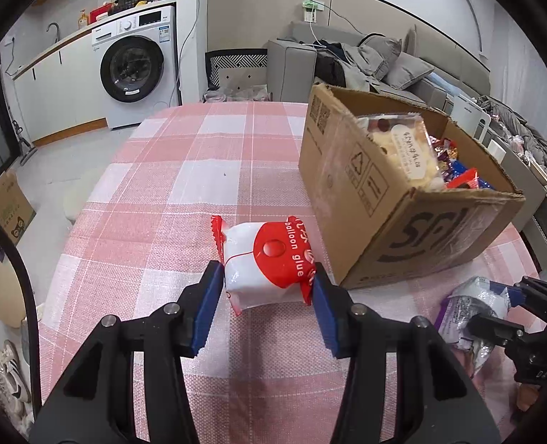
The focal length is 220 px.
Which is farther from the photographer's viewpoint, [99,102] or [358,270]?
[99,102]

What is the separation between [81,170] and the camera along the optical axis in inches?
48.11

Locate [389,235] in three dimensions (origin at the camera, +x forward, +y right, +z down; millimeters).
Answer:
(131, 77, 10)

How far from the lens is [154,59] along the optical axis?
46.63 inches

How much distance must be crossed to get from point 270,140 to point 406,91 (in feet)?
7.238

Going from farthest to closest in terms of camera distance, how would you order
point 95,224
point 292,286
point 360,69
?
point 360,69
point 95,224
point 292,286

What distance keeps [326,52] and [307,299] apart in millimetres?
1971

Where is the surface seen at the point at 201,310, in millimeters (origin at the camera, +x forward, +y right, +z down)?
(78, -27, 35)

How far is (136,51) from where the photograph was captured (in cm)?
114.7

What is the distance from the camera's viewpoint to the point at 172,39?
3.688ft

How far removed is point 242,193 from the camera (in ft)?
0.919

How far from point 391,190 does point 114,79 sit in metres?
2.147

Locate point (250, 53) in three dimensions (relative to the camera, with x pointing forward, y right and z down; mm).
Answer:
(1813, -229, -1773)

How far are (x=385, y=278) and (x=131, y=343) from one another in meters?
0.207

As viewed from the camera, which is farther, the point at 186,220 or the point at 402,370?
the point at 186,220

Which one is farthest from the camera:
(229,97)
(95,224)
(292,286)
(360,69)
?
(229,97)

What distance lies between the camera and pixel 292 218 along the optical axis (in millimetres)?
141

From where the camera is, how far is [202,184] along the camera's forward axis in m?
0.285

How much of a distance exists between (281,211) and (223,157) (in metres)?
0.140

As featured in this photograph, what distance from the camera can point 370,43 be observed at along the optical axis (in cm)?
143.0

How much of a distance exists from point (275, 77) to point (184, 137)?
5.392 feet

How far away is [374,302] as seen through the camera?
0.637 feet

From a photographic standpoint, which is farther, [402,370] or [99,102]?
[99,102]
